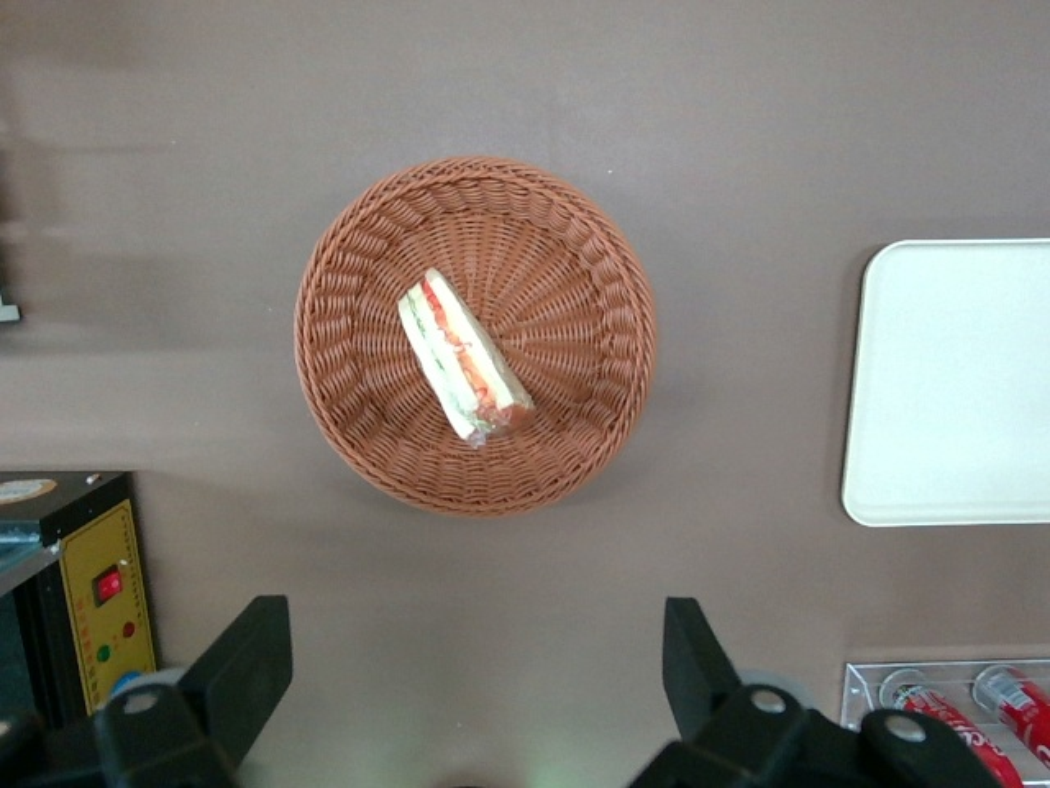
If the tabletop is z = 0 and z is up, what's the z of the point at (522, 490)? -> 4.4cm
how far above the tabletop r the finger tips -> 42.0cm
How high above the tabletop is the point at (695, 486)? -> 0.0cm
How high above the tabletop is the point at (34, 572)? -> 13.9cm
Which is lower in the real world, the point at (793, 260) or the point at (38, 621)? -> the point at (793, 260)
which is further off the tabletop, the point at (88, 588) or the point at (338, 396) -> the point at (88, 588)
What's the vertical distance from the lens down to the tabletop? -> 56.8cm
